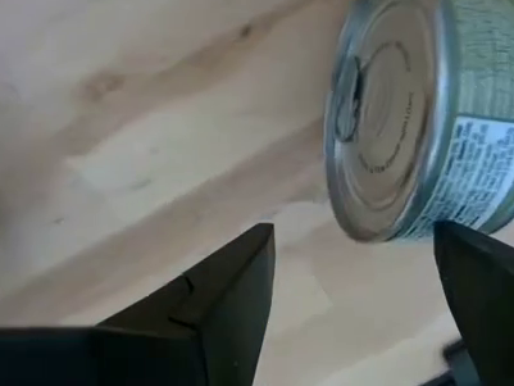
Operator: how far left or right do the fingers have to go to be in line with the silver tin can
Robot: Right: 2.0 centimetres.
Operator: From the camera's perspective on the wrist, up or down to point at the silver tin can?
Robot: Up.
